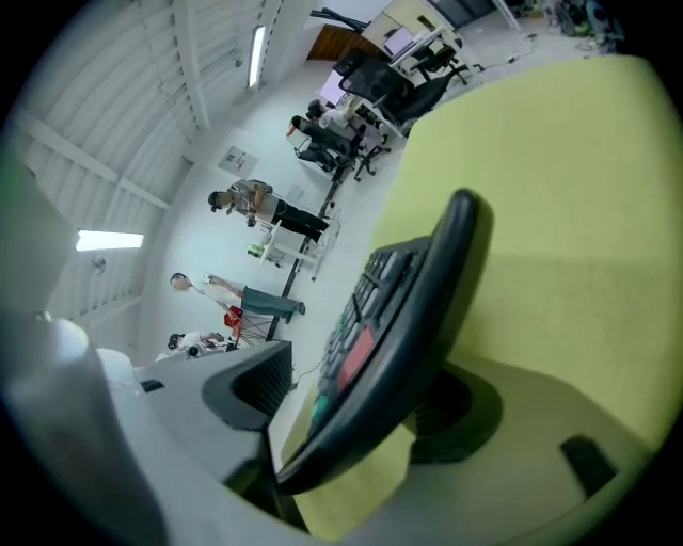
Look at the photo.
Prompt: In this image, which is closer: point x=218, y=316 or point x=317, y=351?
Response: Point x=317, y=351.

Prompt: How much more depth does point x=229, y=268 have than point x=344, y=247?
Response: 0.61 m.

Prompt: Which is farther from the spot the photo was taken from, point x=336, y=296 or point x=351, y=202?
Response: Point x=351, y=202.

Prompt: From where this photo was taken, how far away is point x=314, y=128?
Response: 1.48 m.

